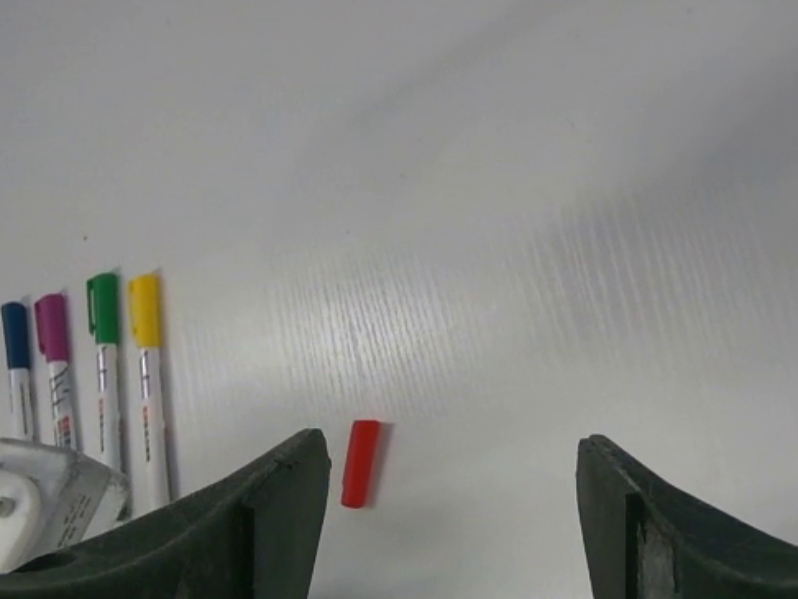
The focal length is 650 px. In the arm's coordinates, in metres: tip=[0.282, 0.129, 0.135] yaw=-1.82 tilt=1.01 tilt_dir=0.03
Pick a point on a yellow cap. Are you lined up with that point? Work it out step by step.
Yellow cap: pixel (145, 322)
Going straight down, the gripper lands at: (593, 429)
Offset right in the picture ≈ -0.245 m
Offset up in the picture ≈ 0.055 m
Picture right, in the arm's axes = (cos(yaw), sin(yaw)) = (cos(-1.82), sin(-1.82)) = (-0.247, -0.969)
Picture up, in the arm's axes = (-sin(yaw), cos(yaw)) = (0.969, -0.247)
Move = offset right × picture right + offset up × picture up = -0.245 × (-0.247, -0.969) + 0.055 × (0.969, -0.247) = (0.114, 0.224) m
New position = tip + move = (0.282, 0.129) + (0.114, 0.224) = (0.396, 0.353) m
Length of the move = √(0.114² + 0.224²) = 0.251 m
Lined up (within 0.02 m)? 0.251 ≥ 0.02, so no
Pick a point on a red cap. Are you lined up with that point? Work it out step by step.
Red cap: pixel (363, 430)
Going straight down, the gripper lands at: (593, 429)
Offset right in the picture ≈ -0.105 m
Offset up in the picture ≈ -0.002 m
Picture right, in the arm's axes = (cos(yaw), sin(yaw)) = (cos(-1.82), sin(-1.82)) = (-0.247, -0.969)
Picture up, in the arm's axes = (-sin(yaw), cos(yaw)) = (0.969, -0.247)
Move = offset right × picture right + offset up × picture up = -0.105 × (-0.247, -0.969) + (-0.002) × (0.969, -0.247) = (0.024, 0.102) m
New position = tip + move = (0.282, 0.129) + (0.024, 0.102) = (0.306, 0.231) m
Length of the move = √(0.024² + 0.102²) = 0.105 m
Lined up (within 0.02 m)? 0.105 ≥ 0.02, so no
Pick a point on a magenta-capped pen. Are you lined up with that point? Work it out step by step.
Magenta-capped pen: pixel (50, 307)
Going straight down, the gripper lands at: (593, 429)
Offset right in the picture ≈ -0.321 m
Offset up in the picture ≈ 0.067 m
Picture right, in the arm's axes = (cos(yaw), sin(yaw)) = (cos(-1.82), sin(-1.82)) = (-0.247, -0.969)
Picture up, in the arm's axes = (-sin(yaw), cos(yaw)) = (0.969, -0.247)
Move = offset right × picture right + offset up × picture up = -0.321 × (-0.247, -0.969) + 0.067 × (0.969, -0.247) = (0.144, 0.295) m
New position = tip + move = (0.282, 0.129) + (0.144, 0.295) = (0.426, 0.424) m
Length of the move = √(0.144² + 0.295²) = 0.328 m
Lined up (within 0.02 m)? 0.328 ≥ 0.02, so no
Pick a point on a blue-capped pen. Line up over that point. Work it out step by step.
Blue-capped pen: pixel (13, 314)
Going straight down, the gripper lands at: (593, 429)
Offset right in the picture ≈ -0.356 m
Offset up in the picture ≈ 0.065 m
Picture right, in the arm's axes = (cos(yaw), sin(yaw)) = (cos(-1.82), sin(-1.82)) = (-0.247, -0.969)
Picture up, in the arm's axes = (-sin(yaw), cos(yaw)) = (0.969, -0.247)
Move = offset right × picture right + offset up × picture up = -0.356 × (-0.247, -0.969) + 0.065 × (0.969, -0.247) = (0.151, 0.329) m
New position = tip + move = (0.282, 0.129) + (0.151, 0.329) = (0.433, 0.458) m
Length of the move = √(0.151² + 0.329²) = 0.362 m
Already lined up (within 0.02 m)? 0.362 ≥ 0.02, so no
